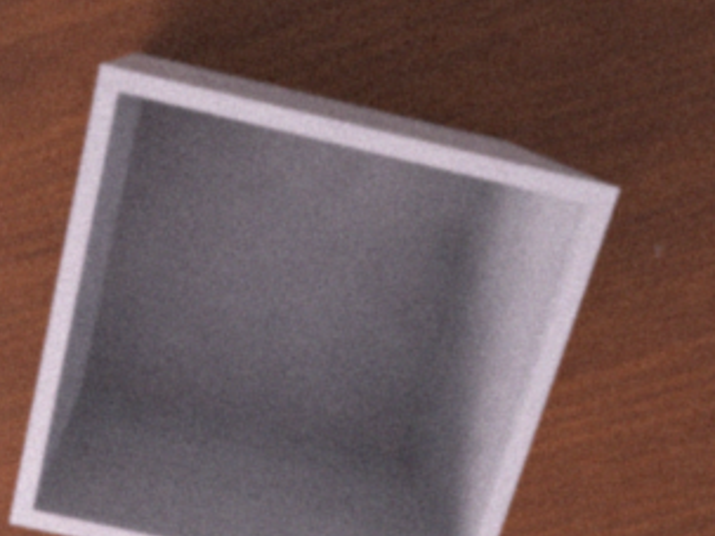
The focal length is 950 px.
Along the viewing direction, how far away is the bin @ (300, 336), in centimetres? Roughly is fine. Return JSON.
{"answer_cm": 26}
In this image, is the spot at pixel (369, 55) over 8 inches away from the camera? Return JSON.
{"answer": true}
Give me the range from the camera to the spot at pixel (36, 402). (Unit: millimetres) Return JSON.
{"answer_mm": 183}
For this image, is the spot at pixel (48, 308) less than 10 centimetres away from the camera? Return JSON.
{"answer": false}
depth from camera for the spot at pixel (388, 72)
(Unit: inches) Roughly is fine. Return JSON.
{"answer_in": 10}
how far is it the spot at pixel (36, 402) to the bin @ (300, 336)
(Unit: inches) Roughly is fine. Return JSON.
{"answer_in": 4}
